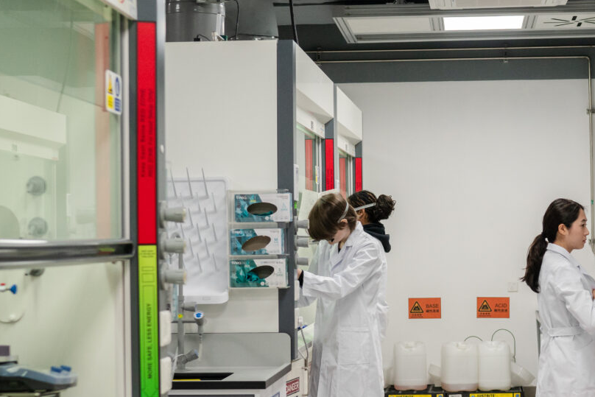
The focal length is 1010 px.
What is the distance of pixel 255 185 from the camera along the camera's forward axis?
14.6ft

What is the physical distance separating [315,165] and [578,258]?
3036 mm

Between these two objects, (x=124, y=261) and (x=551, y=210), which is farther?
(x=551, y=210)

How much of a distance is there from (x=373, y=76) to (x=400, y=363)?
236 centimetres

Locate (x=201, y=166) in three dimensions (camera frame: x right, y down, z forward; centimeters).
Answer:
(-41, -14, 449)

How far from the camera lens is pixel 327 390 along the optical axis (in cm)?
469

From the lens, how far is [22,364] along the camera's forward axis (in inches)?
99.4

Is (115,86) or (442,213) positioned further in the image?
(442,213)

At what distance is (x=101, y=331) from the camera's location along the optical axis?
255 centimetres

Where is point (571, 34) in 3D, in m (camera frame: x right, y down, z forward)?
(2.14, -1.28, 7.74)

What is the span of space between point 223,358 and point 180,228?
606mm

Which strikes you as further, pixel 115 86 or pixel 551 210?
pixel 551 210

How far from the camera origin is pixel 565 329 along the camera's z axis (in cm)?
389

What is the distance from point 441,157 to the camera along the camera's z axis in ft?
26.8

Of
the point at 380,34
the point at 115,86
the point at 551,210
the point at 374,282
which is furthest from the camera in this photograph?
the point at 380,34

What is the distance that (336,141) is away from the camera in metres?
6.25

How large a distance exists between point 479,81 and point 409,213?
1.22 m

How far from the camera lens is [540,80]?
26.6ft

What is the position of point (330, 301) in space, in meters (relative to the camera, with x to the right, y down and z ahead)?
(0.15, 0.47, 4.65)

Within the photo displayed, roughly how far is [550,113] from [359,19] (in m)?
2.17

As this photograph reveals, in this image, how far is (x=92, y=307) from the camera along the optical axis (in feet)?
8.45

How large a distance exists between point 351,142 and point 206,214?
304cm

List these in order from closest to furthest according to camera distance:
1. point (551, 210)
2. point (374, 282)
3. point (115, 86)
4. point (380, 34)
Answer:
point (115, 86), point (551, 210), point (374, 282), point (380, 34)
